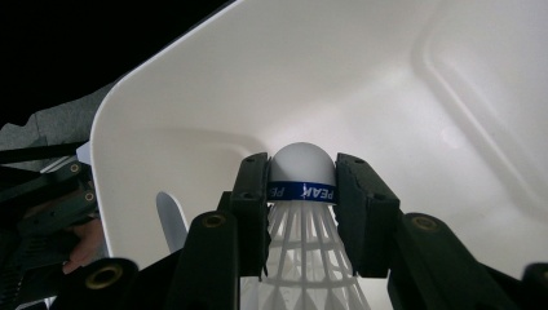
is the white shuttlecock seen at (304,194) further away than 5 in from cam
no
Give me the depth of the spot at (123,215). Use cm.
13.8 cm
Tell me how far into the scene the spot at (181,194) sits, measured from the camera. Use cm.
19.3 cm
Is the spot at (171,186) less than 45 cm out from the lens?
yes
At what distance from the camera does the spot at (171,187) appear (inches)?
7.3 in
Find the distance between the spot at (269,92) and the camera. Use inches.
8.5 in
